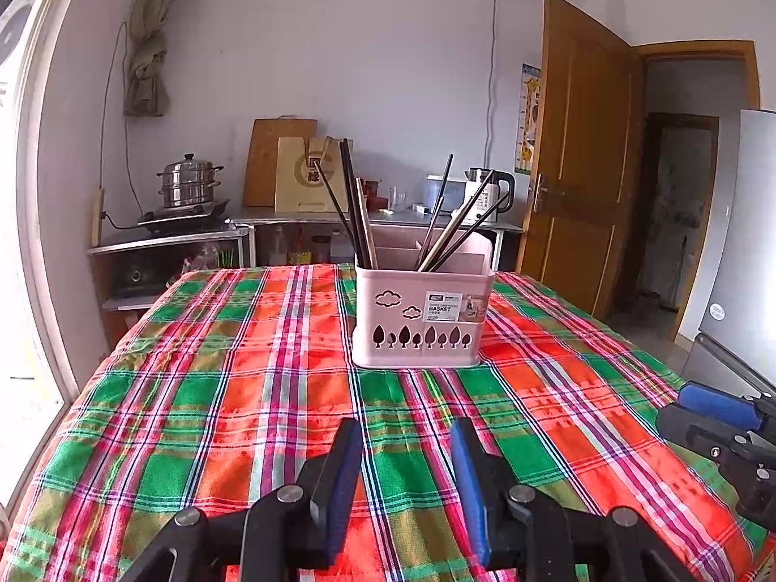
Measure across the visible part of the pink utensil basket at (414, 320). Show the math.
True size ≈ 13.9 cm
Opposite edges: (357, 295), (488, 303)
Apparent size = sqrt((488 - 357)^2 + (303 - 295)^2) = 131 px
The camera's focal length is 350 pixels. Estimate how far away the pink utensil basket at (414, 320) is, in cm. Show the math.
Distance = focal length * true size / apparent size = 350 * 13.9 / 131 = 37.1 cm
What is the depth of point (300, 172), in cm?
124.0
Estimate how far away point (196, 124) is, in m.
1.204
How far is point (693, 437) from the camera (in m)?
0.120
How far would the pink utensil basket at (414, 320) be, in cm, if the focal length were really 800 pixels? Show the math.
Distance = focal length * true size / apparent size = 800 * 13.9 / 131 = 84.9 cm
